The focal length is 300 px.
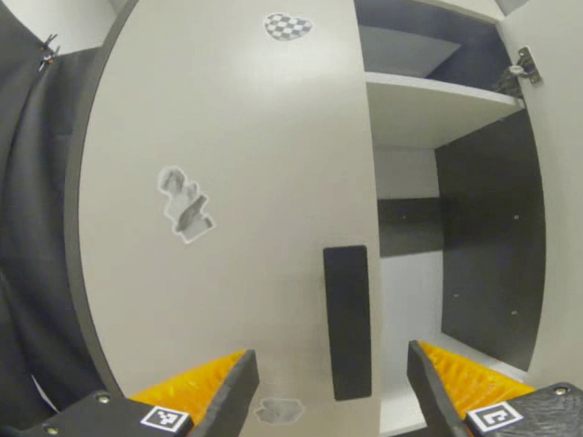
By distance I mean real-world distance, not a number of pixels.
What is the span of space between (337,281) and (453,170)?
40.8 centimetres

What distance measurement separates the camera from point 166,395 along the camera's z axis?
97mm

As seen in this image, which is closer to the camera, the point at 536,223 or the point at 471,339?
the point at 536,223

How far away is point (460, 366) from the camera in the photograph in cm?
10.5

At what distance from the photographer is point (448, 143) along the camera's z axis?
0.477m

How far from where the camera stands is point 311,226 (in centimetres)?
23.7

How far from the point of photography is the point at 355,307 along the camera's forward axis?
7.86 inches

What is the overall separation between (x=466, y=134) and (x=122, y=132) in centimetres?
49.4

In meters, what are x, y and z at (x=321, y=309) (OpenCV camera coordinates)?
(0.023, 0.085, 0.233)

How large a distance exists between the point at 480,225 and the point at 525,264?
120mm

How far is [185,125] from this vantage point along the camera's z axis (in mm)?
230

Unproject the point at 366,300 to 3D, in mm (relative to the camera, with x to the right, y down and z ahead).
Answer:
(52, 67, 200)

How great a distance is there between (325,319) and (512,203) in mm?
330

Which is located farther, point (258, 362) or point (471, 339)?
point (471, 339)

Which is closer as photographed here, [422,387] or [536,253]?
[422,387]

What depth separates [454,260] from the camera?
0.499m

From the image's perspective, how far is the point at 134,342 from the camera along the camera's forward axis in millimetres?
216

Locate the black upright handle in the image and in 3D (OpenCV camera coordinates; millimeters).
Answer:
[348,322], at (39, 85, 200)

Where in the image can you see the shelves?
(430, 107)
